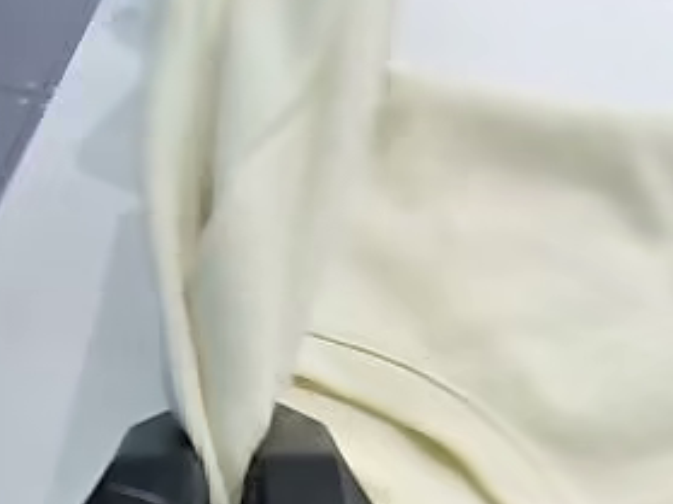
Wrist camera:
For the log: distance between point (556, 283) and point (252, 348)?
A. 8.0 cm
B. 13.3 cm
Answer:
B
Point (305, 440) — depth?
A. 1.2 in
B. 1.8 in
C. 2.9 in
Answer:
C
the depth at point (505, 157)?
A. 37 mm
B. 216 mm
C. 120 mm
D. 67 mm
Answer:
B
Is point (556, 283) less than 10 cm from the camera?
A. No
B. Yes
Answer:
A
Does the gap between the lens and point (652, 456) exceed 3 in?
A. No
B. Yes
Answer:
B
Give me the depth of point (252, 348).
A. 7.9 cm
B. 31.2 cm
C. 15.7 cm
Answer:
A
